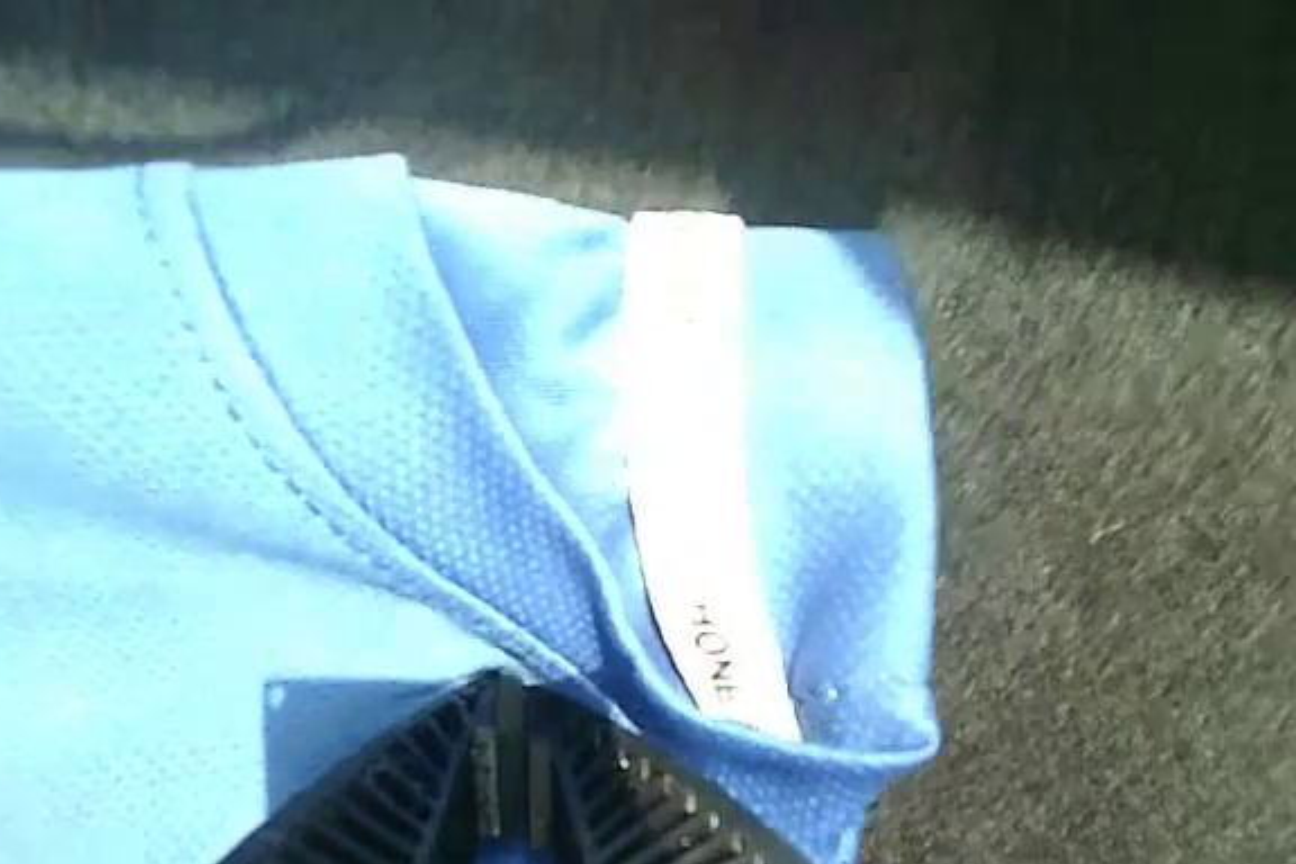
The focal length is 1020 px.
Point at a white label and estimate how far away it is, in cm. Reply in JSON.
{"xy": [682, 304], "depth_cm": 12.0}
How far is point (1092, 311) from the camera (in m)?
0.129
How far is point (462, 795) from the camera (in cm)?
11.1
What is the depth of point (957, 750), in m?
0.134
